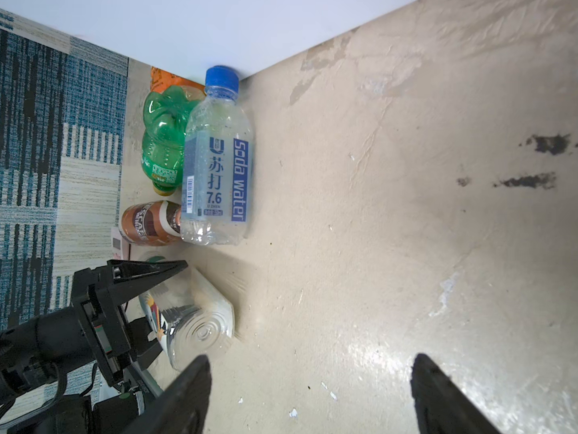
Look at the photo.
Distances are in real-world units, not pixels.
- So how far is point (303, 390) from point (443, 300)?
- 0.14 meters
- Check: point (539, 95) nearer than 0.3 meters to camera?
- yes
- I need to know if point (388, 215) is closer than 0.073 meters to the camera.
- no
